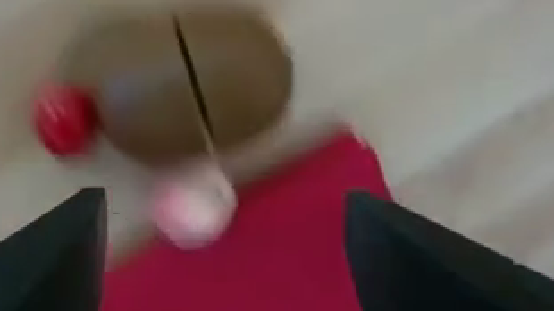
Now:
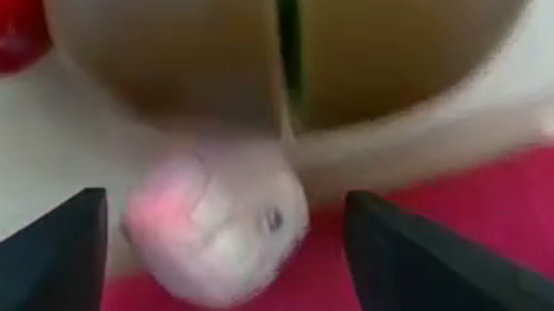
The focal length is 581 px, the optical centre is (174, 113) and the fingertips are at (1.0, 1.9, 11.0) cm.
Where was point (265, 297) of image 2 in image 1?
[228, 234]
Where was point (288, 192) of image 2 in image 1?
[220, 179]
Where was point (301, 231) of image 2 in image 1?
[232, 197]
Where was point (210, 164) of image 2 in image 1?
[186, 178]
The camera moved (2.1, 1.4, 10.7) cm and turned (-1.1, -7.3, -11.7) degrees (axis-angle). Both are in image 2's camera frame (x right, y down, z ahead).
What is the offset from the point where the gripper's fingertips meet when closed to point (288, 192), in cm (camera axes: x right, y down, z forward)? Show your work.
Match in image 1: (220, 179)
Lens distortion: small
Corrected for the turn = (220, 179) rotated by (1.1, 7.3, 11.7) degrees = (281, 184)
Disparity in y = 184 − 192 = -8 px, too small to triangulate
Depth ≈ 9.9 cm
Right of the camera = (x − centre x) × depth / focal length = (288 − 174) × 9.9 / 581 = 1.9 cm
Down from the camera = (y − centre y) × depth / focal length = (192 − 113) × 9.9 / 581 = 1.3 cm
From the fingertips = (right, down, depth) − fingertips = (1.9, 1.3, 9.9) − (1.0, 1.9, 11.0) = (0.9, -0.6, -1.1) cm
If I closed now, would that point be between the fingertips? yes
